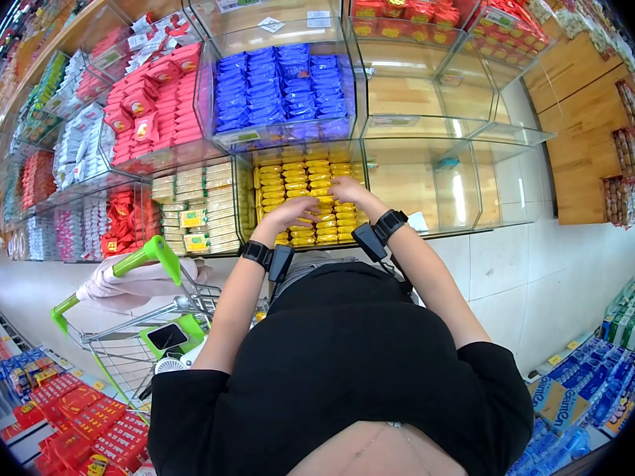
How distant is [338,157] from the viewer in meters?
0.696

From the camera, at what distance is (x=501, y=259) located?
1.210 meters

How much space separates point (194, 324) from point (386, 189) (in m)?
0.699

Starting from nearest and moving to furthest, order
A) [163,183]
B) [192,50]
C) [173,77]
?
[192,50]
[173,77]
[163,183]

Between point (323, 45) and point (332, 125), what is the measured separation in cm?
22.5

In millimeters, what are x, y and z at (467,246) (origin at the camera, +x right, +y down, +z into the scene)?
(892, 58, 1253)

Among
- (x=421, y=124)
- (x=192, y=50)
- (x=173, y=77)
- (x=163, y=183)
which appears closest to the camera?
(x=192, y=50)

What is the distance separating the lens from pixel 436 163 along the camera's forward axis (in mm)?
721

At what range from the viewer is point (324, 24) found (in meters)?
0.419

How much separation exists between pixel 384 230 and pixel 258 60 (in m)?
0.456

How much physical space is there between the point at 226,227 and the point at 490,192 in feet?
2.954

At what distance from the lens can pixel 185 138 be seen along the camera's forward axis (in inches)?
16.38

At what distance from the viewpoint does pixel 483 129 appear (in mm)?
434

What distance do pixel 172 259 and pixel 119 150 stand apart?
342 millimetres

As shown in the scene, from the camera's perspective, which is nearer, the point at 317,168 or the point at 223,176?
the point at 223,176

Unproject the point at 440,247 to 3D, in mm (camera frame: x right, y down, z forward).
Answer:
(772, 65, 1392)

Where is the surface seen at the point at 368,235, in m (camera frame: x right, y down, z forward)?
(0.087, -0.004, 0.415)

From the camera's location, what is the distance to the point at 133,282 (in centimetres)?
41.5

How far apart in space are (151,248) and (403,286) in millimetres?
434

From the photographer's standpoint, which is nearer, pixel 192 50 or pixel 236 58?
pixel 192 50

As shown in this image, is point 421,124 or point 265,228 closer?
point 265,228

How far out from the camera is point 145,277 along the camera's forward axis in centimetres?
43.8

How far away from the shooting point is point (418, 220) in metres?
0.729
